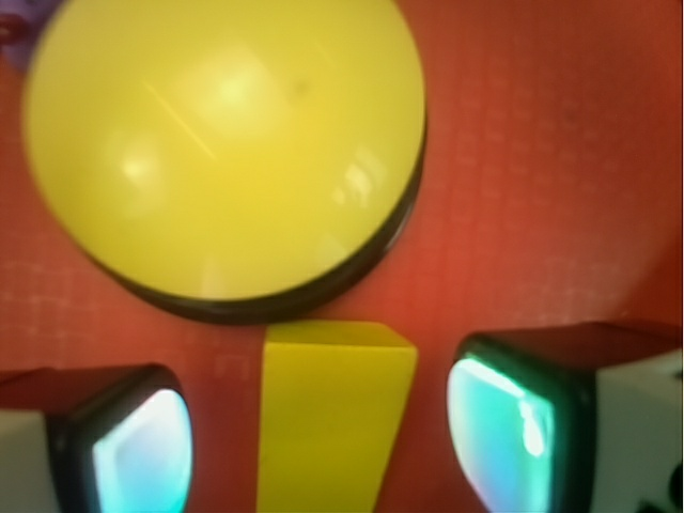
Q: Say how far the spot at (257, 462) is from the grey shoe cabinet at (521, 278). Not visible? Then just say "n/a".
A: n/a
Q: Give a pixel on the yellow button, and its distance along the optical axis in inches. Not visible? Then just say "n/a".
A: (218, 149), 2.3 in
